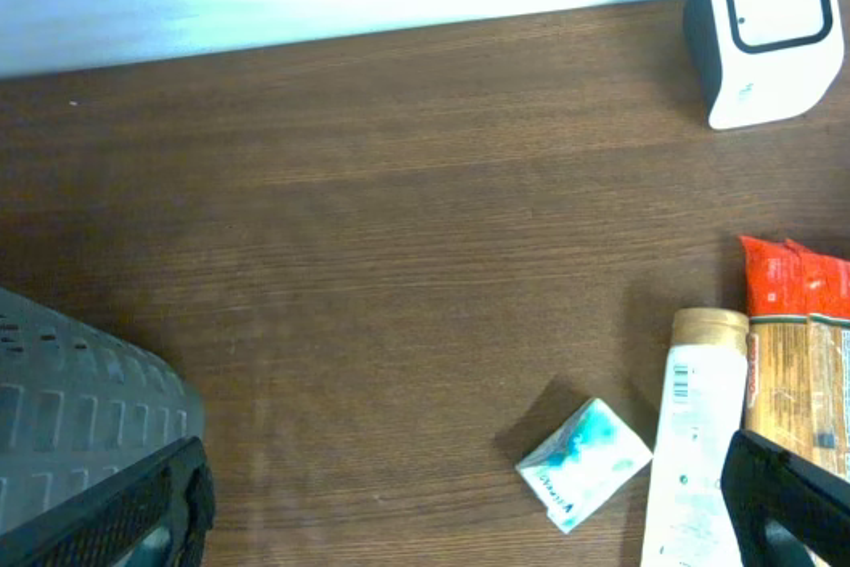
The span of the small green tissue packet at (592,455) from edge to edge is 5.2cm.
The real-world length of the small green tissue packet at (592,455) comes to approximately 7.3cm.
